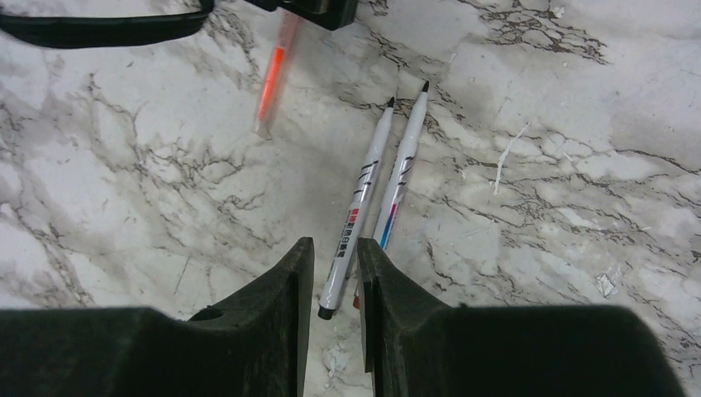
After a quarter turn clockwise of the image, which of the white pen at (359, 207) or the black cap at (325, 312) lies closer to the left edge?
the black cap
If this picture were rotated 90 degrees clockwise, which of the orange pen at (290, 20) or the white pen at (359, 207) would be further left?
the white pen
